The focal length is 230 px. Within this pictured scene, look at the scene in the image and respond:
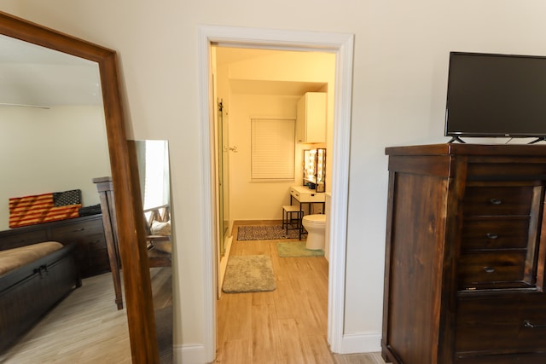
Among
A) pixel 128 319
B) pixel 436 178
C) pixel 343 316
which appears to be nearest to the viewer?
pixel 436 178

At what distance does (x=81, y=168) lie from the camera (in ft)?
3.76

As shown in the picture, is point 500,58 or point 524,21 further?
point 524,21

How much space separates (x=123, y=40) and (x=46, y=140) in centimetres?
65

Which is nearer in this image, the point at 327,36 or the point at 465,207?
the point at 465,207

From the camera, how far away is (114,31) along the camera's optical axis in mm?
1261

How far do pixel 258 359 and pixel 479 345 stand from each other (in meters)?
1.23

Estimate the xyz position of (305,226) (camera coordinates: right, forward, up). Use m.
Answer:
(0.46, 3.30, -0.62)

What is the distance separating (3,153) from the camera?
0.95 metres

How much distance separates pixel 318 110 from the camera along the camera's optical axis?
3680 mm

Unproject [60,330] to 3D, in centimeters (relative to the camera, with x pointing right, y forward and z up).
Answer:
(-99, 109, -69)

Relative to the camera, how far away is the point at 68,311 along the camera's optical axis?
1.10 meters

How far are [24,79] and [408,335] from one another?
224 centimetres

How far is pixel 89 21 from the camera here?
4.08 feet

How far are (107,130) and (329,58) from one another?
3253 mm

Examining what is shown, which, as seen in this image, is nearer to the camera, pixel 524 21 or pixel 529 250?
pixel 529 250

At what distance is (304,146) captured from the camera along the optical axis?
457 cm

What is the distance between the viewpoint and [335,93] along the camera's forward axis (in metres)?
1.50

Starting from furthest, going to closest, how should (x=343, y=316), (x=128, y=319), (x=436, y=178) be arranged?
(x=343, y=316) > (x=128, y=319) > (x=436, y=178)

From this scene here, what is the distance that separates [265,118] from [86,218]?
3.68 metres

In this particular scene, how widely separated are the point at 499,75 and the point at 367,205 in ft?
3.11

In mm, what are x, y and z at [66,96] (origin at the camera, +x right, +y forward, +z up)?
(-987, 1125, 409)

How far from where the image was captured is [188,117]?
1344 millimetres
